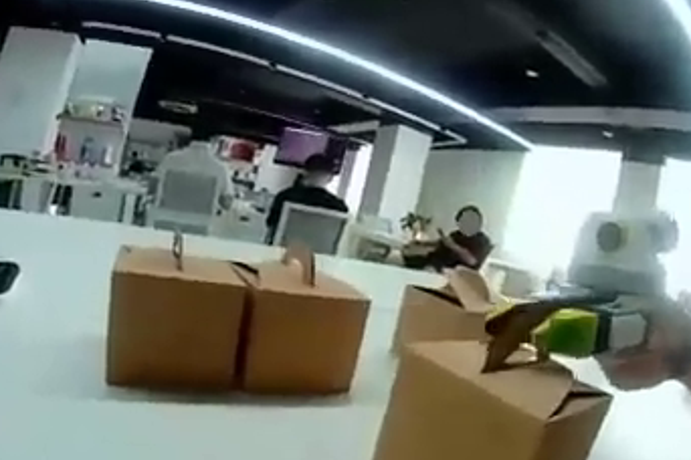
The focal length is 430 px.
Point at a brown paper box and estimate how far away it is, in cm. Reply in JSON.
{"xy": [306, 319], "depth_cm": 31.2}
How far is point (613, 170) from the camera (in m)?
4.271
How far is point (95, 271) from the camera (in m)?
0.487
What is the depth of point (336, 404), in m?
0.324
